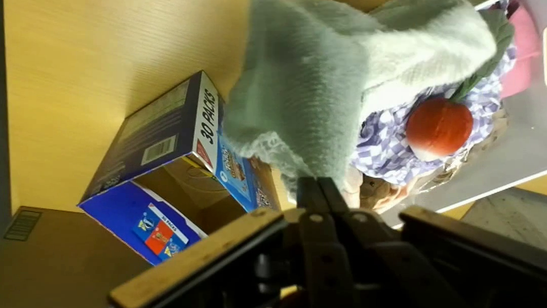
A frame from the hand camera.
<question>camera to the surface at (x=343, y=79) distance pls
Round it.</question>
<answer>8 inches</answer>
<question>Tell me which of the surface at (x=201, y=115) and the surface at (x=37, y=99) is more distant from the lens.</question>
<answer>the surface at (x=37, y=99)</answer>
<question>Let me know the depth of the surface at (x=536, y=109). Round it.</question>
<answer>24 inches</answer>
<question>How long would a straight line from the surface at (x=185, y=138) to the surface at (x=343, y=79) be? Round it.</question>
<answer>11 inches</answer>
